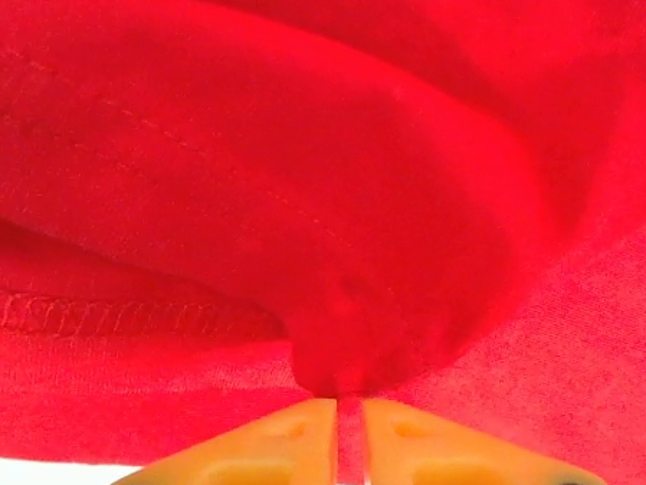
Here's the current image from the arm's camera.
<question>Ranking the spot at (252, 20) and the spot at (102, 396) by distance from the camera, which comes out farther?
1: the spot at (102, 396) 2: the spot at (252, 20)</question>
<answer>1</answer>
<question>From where this photo was taken, how far away is the spot at (581, 147)?
1: 13.4 cm 2: 9.0 cm</question>
<answer>2</answer>
<question>what is distance of the spot at (453, 69) to the camera
1: 1.0 cm 2: 8.3 cm 3: 2.1 cm 4: 4.2 cm</question>
<answer>2</answer>
<question>Work out how far the spot at (89, 66) is from the camera's viewpoint.
1: 25.1 cm 2: 14.0 cm 3: 7.8 cm 4: 44.9 cm</question>
<answer>3</answer>
